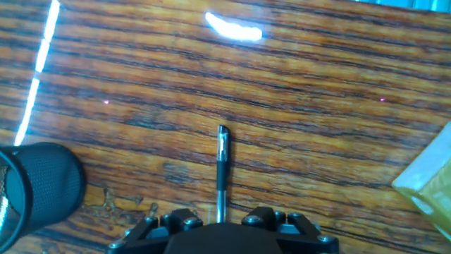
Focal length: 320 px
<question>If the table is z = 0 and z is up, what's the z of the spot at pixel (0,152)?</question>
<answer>approximately 98 mm</answer>
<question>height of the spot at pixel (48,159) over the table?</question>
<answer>approximately 35 mm</answer>
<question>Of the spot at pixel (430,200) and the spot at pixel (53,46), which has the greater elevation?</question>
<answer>the spot at pixel (430,200)</answer>
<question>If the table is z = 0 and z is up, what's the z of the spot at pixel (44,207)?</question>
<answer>approximately 57 mm</answer>
